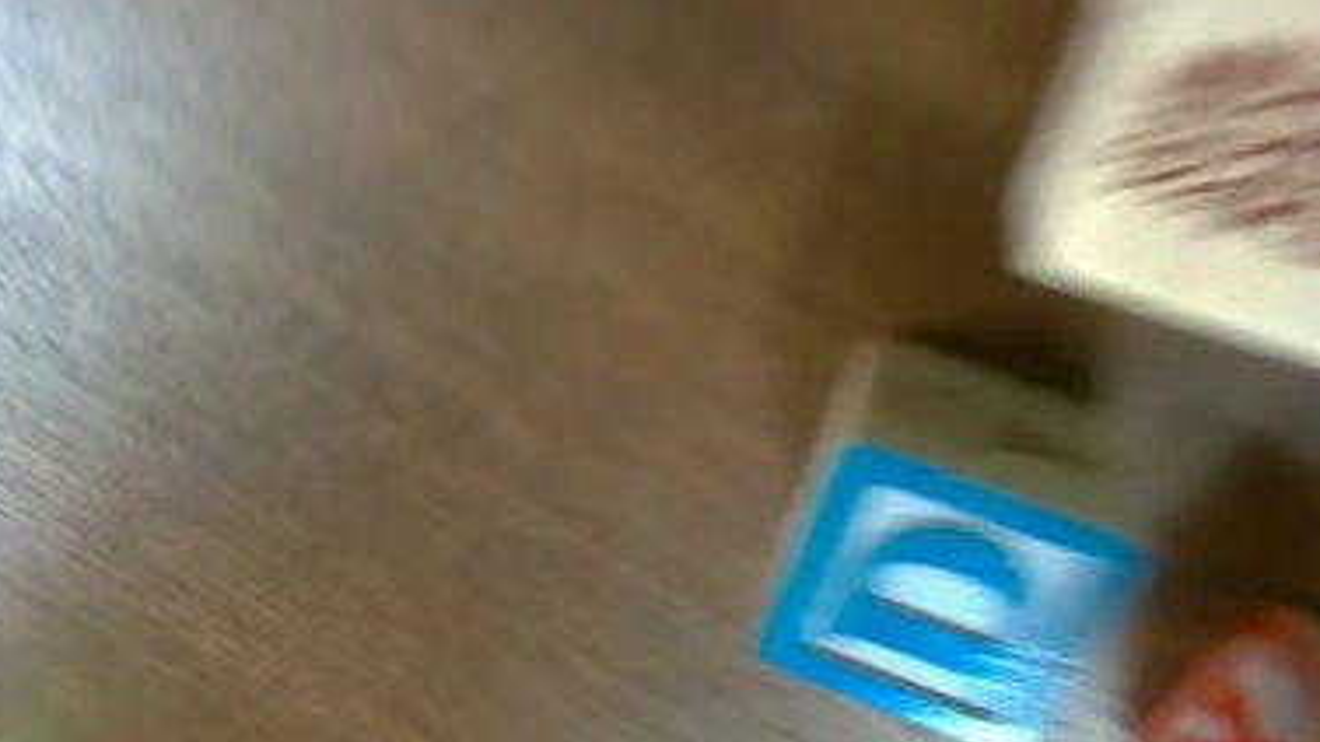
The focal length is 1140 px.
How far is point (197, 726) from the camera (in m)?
0.197
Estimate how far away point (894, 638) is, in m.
0.118
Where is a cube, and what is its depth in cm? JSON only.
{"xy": [964, 561], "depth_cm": 11.4}
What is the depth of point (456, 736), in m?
0.182
